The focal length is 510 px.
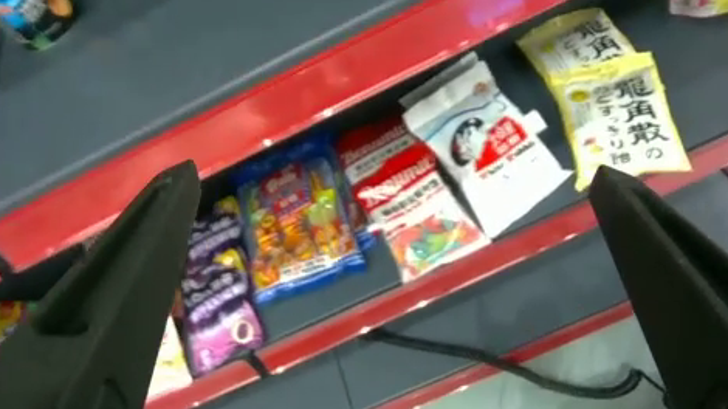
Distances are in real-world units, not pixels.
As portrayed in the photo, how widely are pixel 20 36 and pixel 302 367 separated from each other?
2.724ft

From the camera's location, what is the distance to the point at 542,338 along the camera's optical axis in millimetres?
981

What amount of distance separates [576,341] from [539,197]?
53.5cm

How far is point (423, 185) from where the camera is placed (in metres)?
0.690

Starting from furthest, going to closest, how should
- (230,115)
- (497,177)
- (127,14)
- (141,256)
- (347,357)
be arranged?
(347,357), (497,177), (127,14), (230,115), (141,256)

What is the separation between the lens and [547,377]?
41.36 inches

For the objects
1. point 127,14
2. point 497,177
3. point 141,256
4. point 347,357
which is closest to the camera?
point 141,256

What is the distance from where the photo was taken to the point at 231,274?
75.9 cm

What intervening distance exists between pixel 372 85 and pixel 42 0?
0.305 meters

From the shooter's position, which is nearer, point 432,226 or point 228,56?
point 228,56

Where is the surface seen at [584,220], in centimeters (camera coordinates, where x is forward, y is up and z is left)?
(67.4, -2.2, -29.2)

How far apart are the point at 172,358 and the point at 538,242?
0.537 meters

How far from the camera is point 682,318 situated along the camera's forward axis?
0.092 meters

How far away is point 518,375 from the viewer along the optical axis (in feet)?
3.426

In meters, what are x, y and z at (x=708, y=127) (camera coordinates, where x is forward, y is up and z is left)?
(0.660, 0.099, -0.446)

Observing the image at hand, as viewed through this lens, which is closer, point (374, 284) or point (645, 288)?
point (645, 288)

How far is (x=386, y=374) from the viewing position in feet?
3.392

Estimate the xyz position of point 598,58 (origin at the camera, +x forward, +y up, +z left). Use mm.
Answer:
(731, 209, -336)

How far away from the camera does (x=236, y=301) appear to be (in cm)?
73.5

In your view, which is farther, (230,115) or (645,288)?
(230,115)

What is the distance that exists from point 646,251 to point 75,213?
36.4 cm

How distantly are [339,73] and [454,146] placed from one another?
0.395 metres

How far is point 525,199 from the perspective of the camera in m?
0.673
